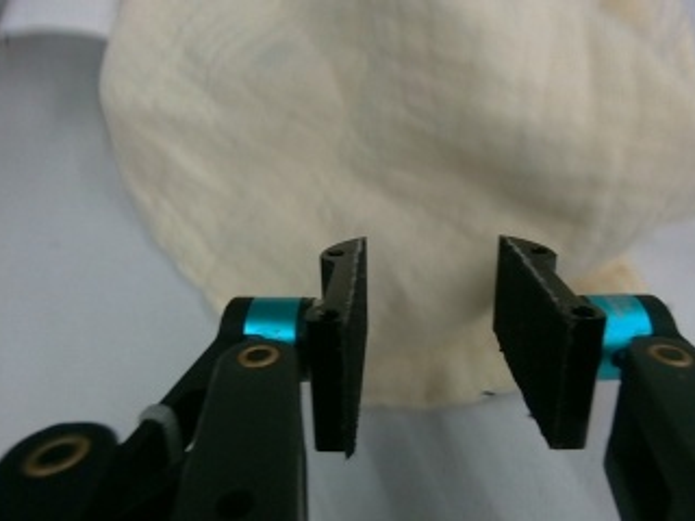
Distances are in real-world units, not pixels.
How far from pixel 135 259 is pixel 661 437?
15.7 cm

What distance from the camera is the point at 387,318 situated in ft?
0.381

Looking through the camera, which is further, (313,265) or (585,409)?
(313,265)

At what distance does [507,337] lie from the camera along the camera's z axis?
9.2 cm

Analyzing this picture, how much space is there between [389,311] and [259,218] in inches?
2.27

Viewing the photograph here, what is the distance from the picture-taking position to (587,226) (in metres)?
0.126

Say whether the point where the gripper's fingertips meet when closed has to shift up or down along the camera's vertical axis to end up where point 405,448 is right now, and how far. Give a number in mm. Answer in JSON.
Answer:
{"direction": "down", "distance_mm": 38}

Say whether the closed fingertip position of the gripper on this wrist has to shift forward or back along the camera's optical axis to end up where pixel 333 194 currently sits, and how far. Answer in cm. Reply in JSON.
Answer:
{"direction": "forward", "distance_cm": 3.5}

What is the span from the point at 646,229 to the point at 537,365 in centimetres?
8.0

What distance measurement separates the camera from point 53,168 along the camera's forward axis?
19.7cm

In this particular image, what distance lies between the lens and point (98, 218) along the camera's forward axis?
0.583 ft

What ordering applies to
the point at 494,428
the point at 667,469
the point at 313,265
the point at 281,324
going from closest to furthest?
1. the point at 667,469
2. the point at 281,324
3. the point at 494,428
4. the point at 313,265

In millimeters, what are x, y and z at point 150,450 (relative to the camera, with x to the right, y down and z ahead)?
(-24, 24, 60)

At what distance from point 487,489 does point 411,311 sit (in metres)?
0.046

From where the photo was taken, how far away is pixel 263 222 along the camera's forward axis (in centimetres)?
15.0

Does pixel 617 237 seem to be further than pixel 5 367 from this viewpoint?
No

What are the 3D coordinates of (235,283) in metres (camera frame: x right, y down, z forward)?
(-0.033, 0.007, 0.142)

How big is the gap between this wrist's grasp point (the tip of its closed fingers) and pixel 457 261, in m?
0.016

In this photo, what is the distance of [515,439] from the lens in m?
0.114

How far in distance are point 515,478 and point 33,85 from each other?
0.856ft

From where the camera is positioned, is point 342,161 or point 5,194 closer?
point 342,161

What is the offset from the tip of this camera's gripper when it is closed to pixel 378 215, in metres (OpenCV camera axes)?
(-0.008, -0.021, 0.026)

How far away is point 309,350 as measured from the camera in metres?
0.072

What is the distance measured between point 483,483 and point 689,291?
0.080m

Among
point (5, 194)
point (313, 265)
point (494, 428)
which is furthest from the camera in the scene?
point (5, 194)

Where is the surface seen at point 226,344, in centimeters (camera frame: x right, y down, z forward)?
(-1.9, 1.3, 7.7)

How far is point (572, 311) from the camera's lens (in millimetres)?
70
